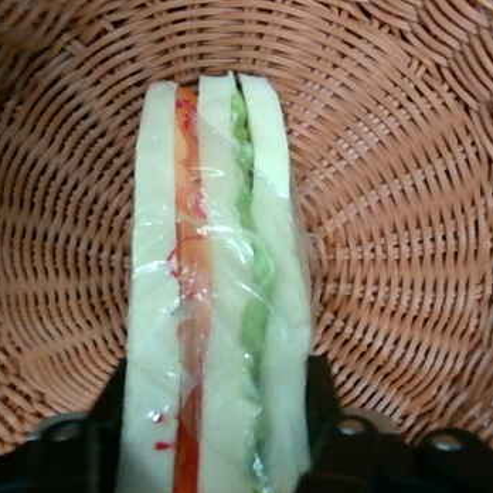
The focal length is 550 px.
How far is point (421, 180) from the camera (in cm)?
21.8
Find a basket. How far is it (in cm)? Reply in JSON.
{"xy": [475, 193], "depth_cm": 21.9}
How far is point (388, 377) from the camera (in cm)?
23.4
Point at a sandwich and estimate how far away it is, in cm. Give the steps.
Pixel: (220, 320)
Opposite edges: (129, 302), (309, 304)
Apparent size = √((309 − 129)² + (304 − 302)²) = 180 px
Physical size ≈ 5.0 cm
Depth = focal length × physical size / apparent size = 550 × 5.0 / 180 = 15.3 cm
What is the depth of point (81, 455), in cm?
10.5
